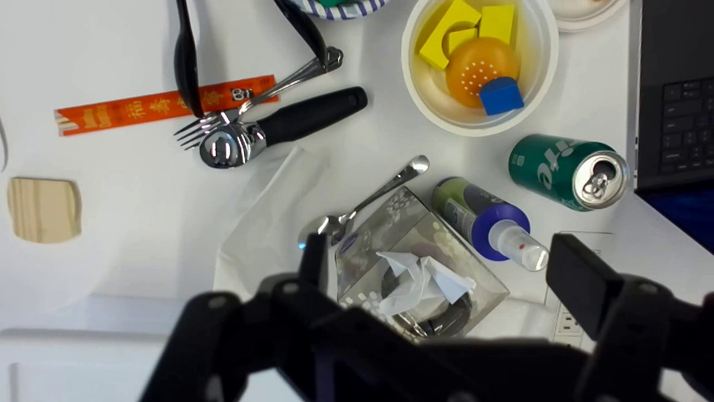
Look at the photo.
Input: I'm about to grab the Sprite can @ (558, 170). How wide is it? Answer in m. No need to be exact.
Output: Close to 0.06 m.
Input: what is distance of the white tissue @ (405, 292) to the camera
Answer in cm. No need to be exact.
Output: That's 33 cm.
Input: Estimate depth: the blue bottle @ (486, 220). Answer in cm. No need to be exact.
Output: 35 cm from the camera.
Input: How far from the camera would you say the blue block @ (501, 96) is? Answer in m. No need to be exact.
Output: Roughly 0.40 m from the viewpoint.
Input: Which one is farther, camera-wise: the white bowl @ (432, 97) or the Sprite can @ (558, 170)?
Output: The white bowl is the more distant one.
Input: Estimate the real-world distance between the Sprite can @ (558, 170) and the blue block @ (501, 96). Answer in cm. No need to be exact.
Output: roughly 9 cm
